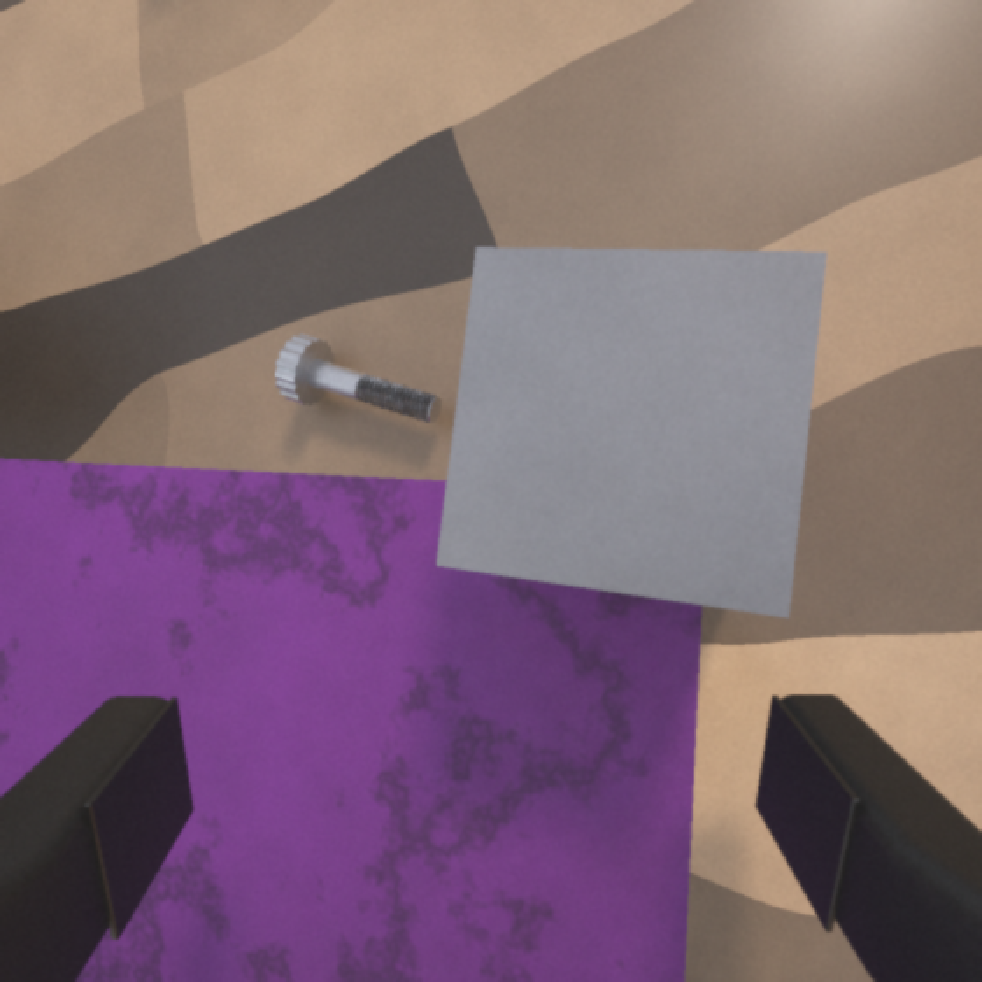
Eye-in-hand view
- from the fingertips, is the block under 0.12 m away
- yes
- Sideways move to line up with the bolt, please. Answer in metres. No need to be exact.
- left: 0.03 m
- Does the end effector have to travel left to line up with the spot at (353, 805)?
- yes
